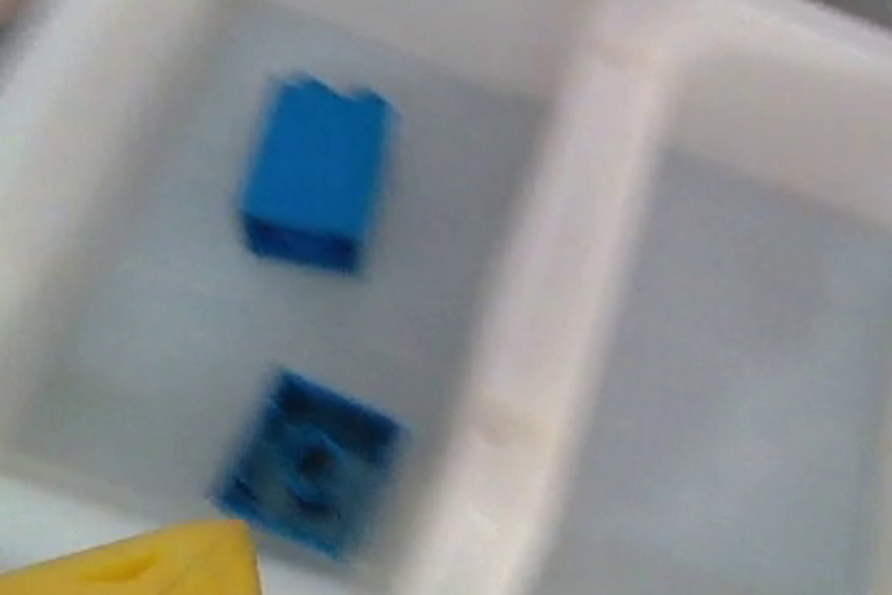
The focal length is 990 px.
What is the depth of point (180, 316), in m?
0.259
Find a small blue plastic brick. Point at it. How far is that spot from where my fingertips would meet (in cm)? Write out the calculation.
Where the fingertips would meet: at (592, 566), depth ≈ 9.4 cm
Small blue plastic brick: at (308, 197), depth ≈ 24.7 cm
Ahead = object depth - fingertip depth = 24.7 - 9.4 = 15.3 cm
Right of the fingertips ≈ -6.9 cm
Down from the fingertips ≈ -3.5 cm
Straight-line distance = √(ahead² + right² + down²) = √(15.3² + (-6.9)² + (-3.5)²) = 17.1 cm
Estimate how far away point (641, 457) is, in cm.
27.2
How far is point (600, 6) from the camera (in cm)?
23.4
